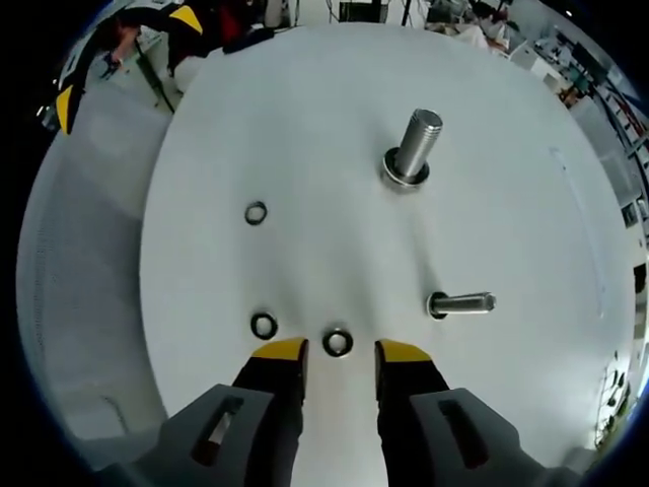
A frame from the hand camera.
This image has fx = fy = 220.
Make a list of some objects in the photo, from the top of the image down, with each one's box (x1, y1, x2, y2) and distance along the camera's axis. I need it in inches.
- silver metal bolt: [383, 109, 443, 190]; 5.1 in
- metal ring: [382, 147, 430, 190]; 5.4 in
- silver metal bolt: [426, 292, 496, 320]; 4.7 in

